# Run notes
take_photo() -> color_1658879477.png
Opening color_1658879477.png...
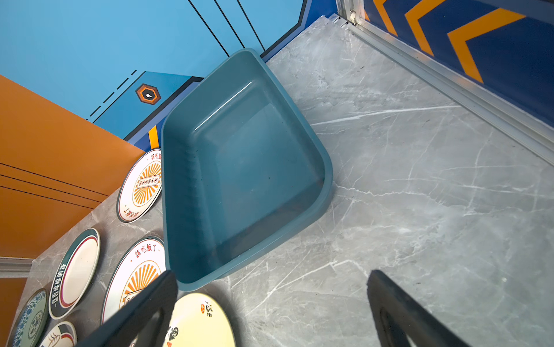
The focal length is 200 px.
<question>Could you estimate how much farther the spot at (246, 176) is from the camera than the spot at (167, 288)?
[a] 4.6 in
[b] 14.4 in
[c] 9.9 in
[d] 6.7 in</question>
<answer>c</answer>
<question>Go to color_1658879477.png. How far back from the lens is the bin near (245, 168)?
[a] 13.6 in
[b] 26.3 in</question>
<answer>a</answer>
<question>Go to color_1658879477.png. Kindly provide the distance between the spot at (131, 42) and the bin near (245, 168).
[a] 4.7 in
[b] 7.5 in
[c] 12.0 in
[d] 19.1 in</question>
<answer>c</answer>
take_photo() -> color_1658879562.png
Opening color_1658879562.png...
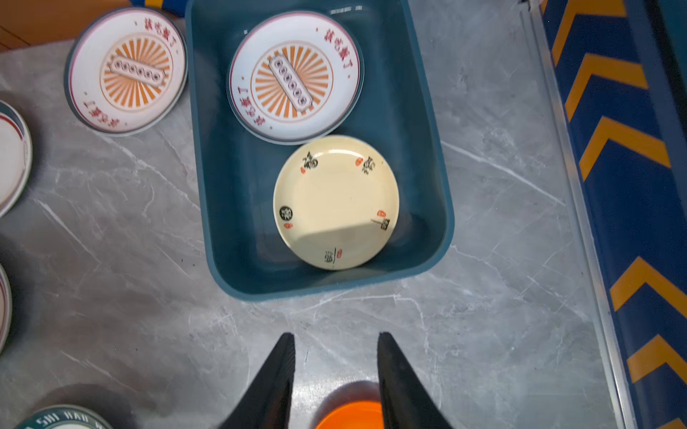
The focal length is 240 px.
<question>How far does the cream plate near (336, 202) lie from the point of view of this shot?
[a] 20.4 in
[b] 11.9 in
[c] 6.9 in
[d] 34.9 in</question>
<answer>b</answer>
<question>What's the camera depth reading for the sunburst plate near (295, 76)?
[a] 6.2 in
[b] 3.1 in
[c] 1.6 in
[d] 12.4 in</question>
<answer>d</answer>
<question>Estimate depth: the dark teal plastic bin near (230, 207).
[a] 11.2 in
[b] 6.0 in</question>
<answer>a</answer>
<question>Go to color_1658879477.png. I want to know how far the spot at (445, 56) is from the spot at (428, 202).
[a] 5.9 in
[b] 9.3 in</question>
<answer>b</answer>
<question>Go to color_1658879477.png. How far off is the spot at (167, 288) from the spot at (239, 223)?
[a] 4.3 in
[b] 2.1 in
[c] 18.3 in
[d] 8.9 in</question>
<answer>d</answer>
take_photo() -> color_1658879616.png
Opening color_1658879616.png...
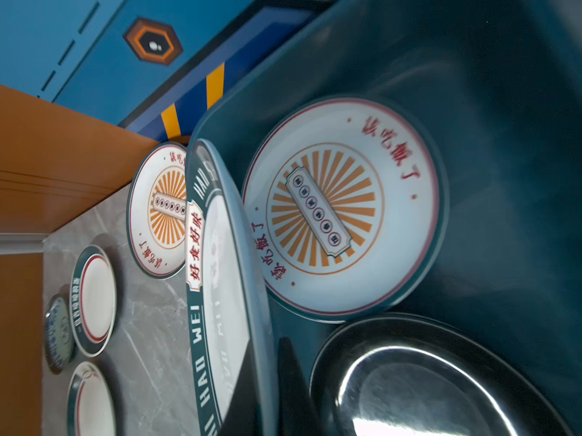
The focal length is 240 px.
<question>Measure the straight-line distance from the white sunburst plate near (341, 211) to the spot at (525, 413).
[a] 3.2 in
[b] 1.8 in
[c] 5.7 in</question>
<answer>c</answer>
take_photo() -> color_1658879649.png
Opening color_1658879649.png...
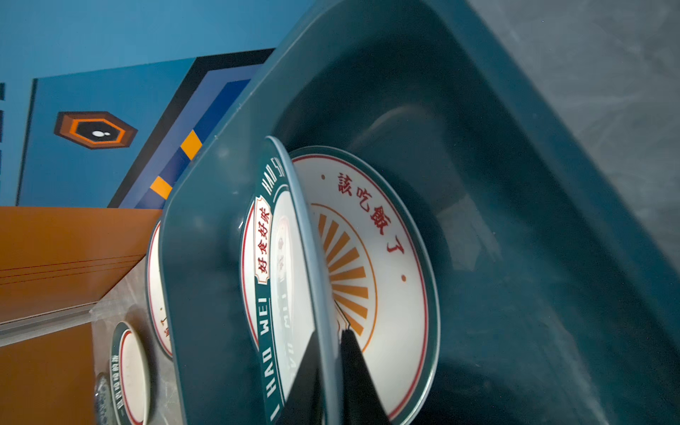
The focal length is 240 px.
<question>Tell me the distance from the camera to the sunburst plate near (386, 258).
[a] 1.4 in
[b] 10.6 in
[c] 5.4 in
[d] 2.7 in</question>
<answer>c</answer>
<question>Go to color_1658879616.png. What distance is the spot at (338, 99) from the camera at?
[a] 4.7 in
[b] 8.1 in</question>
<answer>b</answer>
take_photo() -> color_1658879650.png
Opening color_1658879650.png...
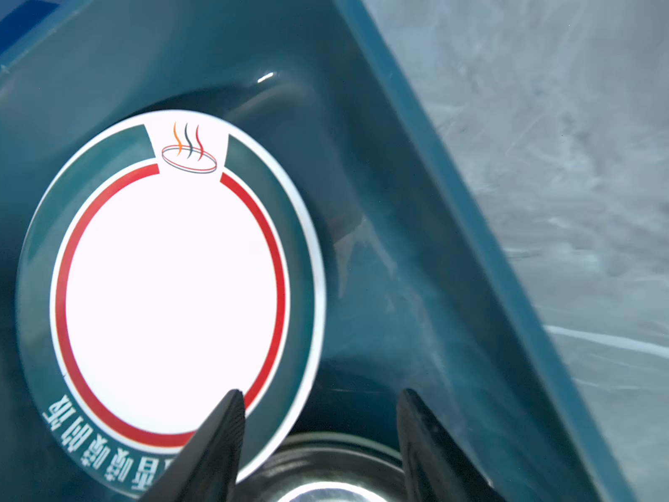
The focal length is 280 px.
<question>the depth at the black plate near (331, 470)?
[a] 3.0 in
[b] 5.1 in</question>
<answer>b</answer>
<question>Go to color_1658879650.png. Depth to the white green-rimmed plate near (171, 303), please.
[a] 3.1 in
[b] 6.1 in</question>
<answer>b</answer>
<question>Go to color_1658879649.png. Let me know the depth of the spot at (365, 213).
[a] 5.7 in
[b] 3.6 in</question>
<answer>a</answer>
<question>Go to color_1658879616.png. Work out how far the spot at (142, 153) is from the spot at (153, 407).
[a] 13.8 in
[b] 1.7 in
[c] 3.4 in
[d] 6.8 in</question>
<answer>a</answer>
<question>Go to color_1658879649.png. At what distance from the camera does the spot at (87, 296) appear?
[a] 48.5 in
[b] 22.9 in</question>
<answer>b</answer>
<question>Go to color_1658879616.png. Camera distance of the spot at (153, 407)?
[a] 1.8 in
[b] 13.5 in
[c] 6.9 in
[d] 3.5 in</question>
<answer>b</answer>
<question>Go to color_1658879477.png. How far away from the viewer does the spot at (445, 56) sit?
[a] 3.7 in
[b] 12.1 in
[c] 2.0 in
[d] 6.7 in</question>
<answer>b</answer>
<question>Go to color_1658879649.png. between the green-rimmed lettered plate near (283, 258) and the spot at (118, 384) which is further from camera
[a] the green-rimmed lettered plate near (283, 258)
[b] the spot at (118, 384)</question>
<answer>b</answer>
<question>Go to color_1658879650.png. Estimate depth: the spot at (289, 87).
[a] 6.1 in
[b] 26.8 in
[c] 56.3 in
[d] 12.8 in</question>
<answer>a</answer>
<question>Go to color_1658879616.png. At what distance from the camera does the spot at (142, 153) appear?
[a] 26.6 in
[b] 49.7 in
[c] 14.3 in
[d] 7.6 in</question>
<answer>c</answer>
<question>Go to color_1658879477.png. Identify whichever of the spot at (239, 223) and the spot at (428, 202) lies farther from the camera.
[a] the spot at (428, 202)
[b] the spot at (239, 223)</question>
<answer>b</answer>
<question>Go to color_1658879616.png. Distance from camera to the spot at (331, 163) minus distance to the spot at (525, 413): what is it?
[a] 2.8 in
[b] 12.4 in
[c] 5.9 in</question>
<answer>a</answer>
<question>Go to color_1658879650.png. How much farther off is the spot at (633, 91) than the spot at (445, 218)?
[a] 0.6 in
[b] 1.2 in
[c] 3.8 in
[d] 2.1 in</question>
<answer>d</answer>
